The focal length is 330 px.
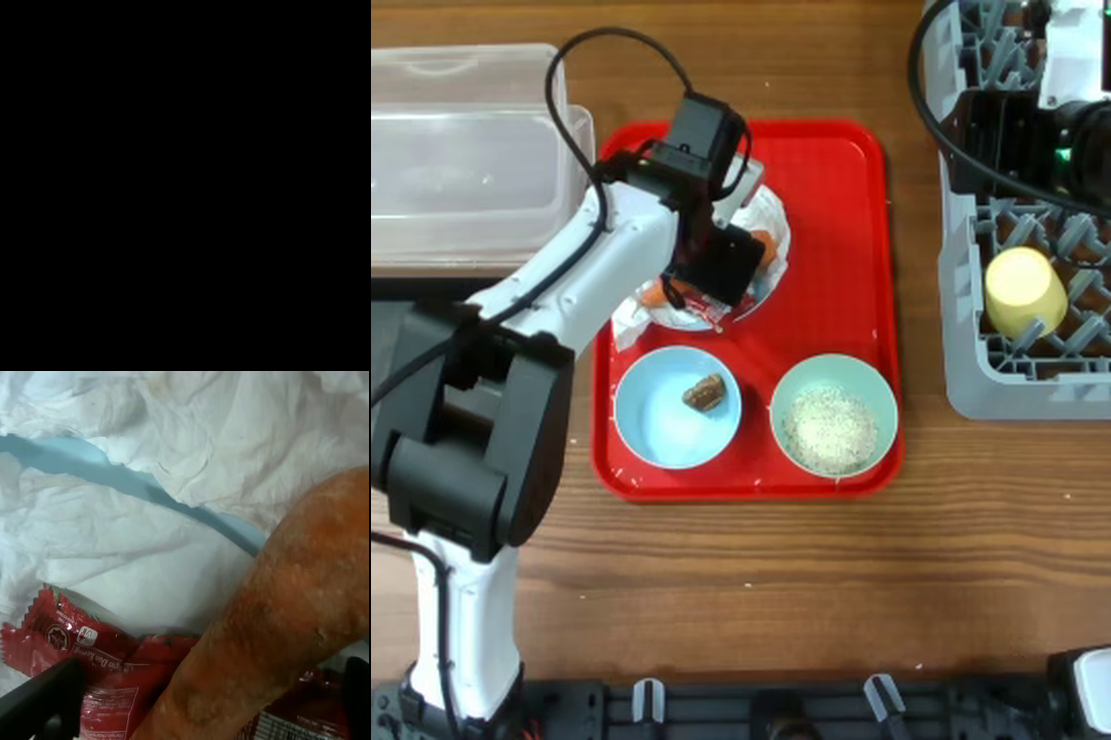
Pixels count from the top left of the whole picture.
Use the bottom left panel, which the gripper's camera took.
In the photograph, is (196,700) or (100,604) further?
(100,604)

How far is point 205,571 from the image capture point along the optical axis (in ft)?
0.355

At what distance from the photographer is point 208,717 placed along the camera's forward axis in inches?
3.46

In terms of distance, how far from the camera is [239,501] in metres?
0.098

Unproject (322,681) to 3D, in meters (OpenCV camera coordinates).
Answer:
(0.044, 0.040, 0.102)

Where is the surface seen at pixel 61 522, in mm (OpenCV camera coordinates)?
(-37, -10, 106)

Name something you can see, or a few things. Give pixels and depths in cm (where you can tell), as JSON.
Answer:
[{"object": "red printed wrapper", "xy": [83, 653]}, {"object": "orange carrot", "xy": [328, 597], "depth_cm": 7.2}, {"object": "crumpled white tissue", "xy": [94, 525], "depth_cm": 10.8}]

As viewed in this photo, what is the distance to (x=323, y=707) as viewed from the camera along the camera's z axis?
99 millimetres

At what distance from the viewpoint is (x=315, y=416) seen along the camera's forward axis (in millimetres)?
78

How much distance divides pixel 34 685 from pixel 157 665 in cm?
3.8

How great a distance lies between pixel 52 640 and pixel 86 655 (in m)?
0.011

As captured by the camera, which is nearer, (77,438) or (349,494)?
(349,494)

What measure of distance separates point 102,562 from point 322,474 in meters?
0.072

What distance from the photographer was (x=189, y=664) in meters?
0.094

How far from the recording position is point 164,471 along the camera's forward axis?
0.329 feet

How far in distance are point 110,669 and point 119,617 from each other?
0.016 m

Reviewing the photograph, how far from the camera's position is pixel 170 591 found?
0.111m
